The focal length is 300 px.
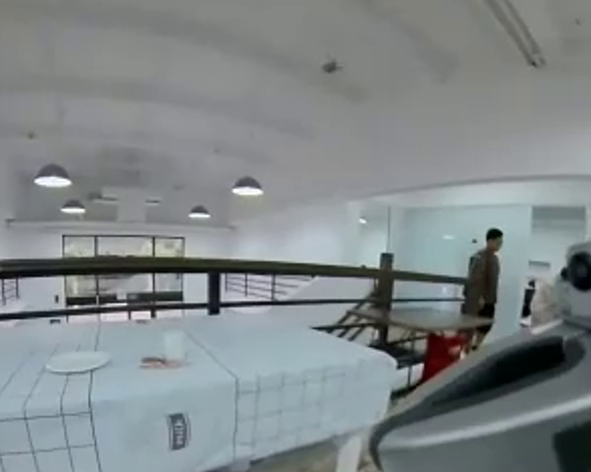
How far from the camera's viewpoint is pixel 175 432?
0.476 m

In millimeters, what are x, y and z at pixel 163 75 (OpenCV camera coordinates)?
(-1618, -2146, 3739)

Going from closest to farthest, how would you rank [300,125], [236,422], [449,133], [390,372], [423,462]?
[423,462], [236,422], [390,372], [449,133], [300,125]

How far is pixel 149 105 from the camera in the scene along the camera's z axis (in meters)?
4.265

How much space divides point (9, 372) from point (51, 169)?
411.0 centimetres

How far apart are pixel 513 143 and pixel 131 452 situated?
4.057 metres

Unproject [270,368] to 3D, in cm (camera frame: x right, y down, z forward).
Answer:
(-5.7, 30.1, 64.3)

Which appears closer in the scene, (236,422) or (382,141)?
(236,422)

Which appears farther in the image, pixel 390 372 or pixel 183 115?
pixel 183 115

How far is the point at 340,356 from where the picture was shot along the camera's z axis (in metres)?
0.784

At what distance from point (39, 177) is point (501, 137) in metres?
5.541

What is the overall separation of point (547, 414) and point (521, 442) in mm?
11

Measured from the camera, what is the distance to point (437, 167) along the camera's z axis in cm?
368.3

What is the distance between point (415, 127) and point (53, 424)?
442.3 cm

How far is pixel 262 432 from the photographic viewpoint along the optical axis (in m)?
0.584

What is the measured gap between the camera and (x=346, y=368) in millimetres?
736

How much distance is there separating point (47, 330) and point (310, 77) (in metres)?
4.100

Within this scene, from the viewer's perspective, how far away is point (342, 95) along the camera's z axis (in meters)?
4.337

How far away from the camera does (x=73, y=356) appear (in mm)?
590

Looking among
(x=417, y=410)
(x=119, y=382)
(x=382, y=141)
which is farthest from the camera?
(x=382, y=141)

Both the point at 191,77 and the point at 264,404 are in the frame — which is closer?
the point at 264,404

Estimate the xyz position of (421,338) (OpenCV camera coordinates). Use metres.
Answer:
(1.111, 0.841, 2.430)

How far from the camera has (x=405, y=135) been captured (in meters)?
4.021
